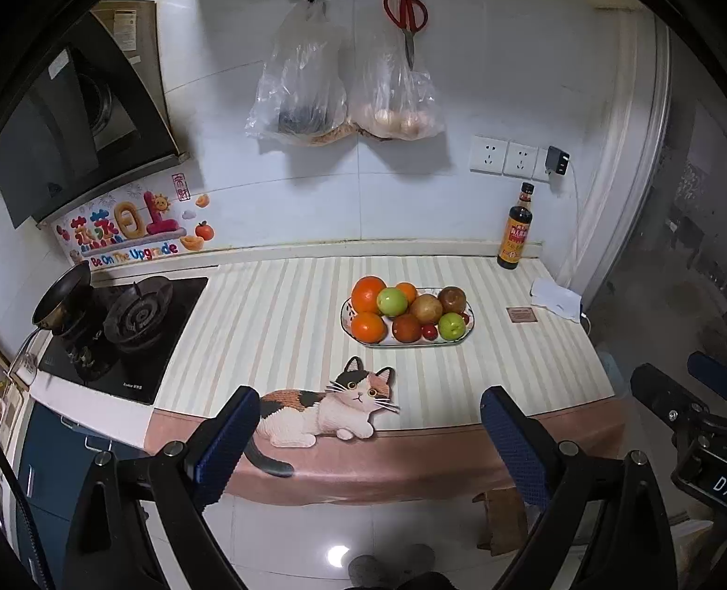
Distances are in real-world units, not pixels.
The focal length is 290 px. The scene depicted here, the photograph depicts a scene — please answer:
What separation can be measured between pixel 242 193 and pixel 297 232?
17.9cm

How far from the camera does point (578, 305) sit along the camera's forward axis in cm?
58.1

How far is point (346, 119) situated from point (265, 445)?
0.610 meters

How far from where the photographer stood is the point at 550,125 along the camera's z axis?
0.486 m

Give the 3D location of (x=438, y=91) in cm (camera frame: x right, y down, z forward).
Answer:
(15.1, -42.5, 46.9)

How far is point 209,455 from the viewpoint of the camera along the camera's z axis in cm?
6.8

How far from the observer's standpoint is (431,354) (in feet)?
1.730

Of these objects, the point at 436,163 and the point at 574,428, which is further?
the point at 436,163

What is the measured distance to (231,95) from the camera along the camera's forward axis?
45.4 cm

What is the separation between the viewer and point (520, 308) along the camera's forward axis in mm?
611

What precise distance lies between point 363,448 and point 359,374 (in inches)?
5.51

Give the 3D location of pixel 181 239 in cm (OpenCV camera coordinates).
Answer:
(-53.8, -17.0, 71.2)

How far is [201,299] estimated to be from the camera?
0.658 m

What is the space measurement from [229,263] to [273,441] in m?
0.541

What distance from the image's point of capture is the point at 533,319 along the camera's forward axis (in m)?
0.582

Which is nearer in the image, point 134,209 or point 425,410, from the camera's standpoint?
point 425,410

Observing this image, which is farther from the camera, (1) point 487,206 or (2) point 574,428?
(1) point 487,206

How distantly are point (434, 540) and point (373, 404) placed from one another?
0.849 metres

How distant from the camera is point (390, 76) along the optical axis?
38.5cm

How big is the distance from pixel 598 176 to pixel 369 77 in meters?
0.567

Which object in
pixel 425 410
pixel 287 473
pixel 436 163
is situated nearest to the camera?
pixel 287 473

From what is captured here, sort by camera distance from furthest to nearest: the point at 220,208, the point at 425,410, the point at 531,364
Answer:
the point at 220,208, the point at 531,364, the point at 425,410

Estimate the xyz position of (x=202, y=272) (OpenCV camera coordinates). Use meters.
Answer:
(-0.470, -0.069, 0.742)
